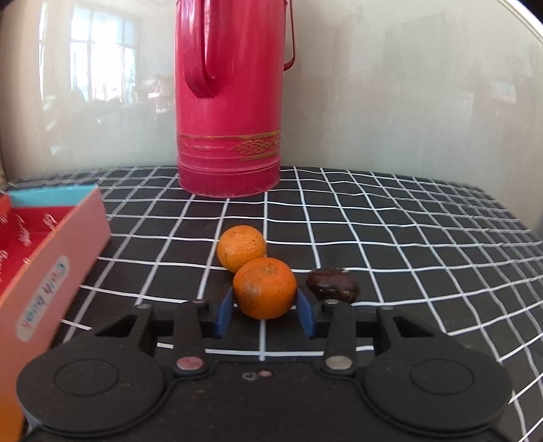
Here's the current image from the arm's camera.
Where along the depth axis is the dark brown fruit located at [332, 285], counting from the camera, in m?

0.155 m

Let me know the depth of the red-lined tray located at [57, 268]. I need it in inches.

5.2 in

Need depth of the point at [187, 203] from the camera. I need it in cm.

28.6 cm

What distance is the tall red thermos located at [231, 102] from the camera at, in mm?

247 mm

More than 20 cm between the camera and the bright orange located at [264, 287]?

no

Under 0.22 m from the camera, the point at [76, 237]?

yes

